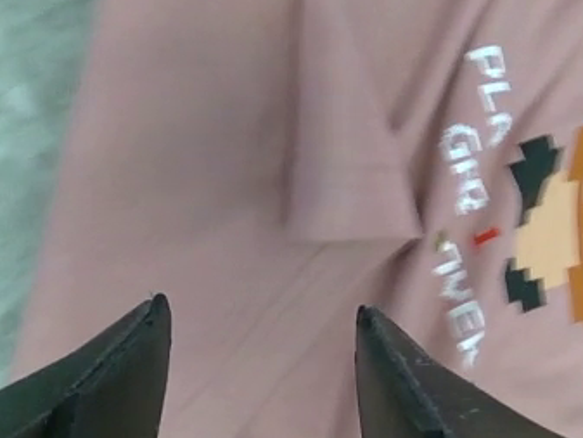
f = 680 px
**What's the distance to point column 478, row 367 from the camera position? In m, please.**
Looks like 0.300 m.

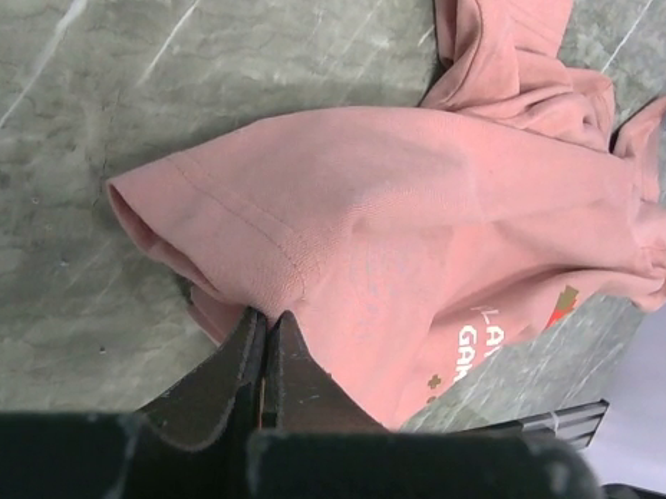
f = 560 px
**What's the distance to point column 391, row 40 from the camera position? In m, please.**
Looks like 0.260 m.

